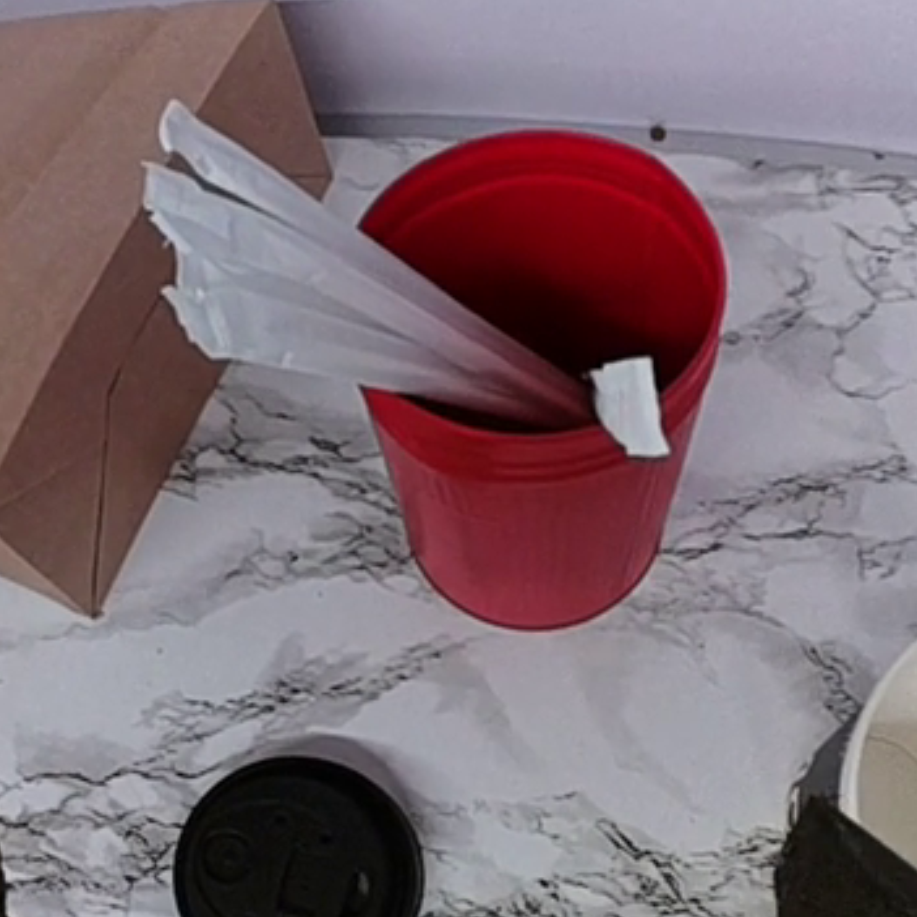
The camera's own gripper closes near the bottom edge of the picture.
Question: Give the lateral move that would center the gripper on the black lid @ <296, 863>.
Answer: 30 mm left

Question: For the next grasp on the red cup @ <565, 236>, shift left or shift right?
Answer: right

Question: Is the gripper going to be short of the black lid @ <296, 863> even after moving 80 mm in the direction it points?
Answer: yes

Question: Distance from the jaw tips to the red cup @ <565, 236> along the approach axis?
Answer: ~212 mm

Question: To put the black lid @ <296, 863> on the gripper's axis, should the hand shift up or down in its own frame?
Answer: down

